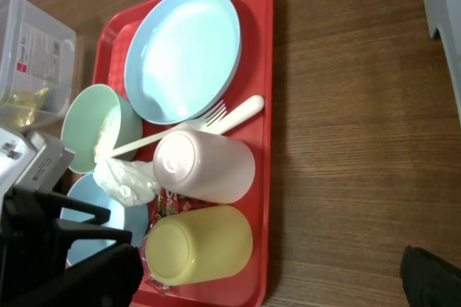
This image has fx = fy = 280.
Were the yellow cup near [199, 242] moved across to the gripper's other side, would it appear left of the gripper in the image?
no
Because of the blue bowl near [128, 217], which side of the frame is the risky lane, left or right?
left
